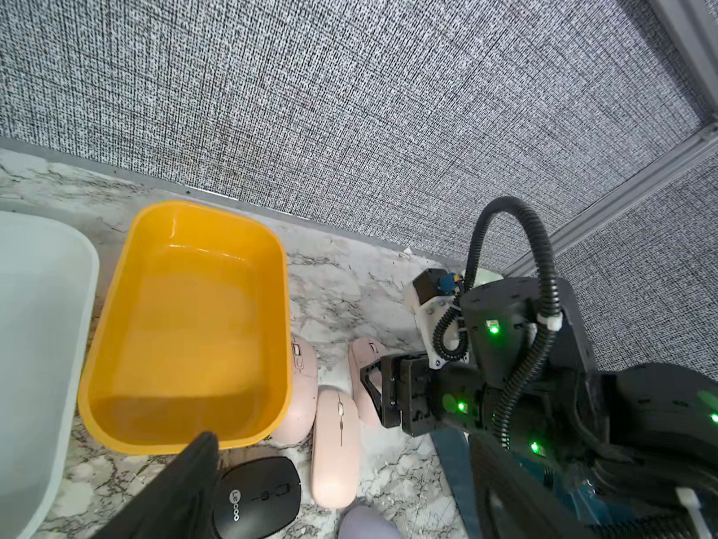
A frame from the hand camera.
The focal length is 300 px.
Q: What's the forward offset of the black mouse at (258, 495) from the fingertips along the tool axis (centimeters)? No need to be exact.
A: 9
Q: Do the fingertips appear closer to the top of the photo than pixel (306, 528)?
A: Yes
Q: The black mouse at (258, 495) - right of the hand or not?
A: No
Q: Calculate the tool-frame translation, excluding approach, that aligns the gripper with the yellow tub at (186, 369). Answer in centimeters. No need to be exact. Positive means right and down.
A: [-15, 13]
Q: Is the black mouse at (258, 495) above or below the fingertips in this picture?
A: Below
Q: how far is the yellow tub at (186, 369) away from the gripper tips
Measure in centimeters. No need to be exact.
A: 27
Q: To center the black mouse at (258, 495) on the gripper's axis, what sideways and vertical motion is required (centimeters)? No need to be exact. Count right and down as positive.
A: [-7, 19]
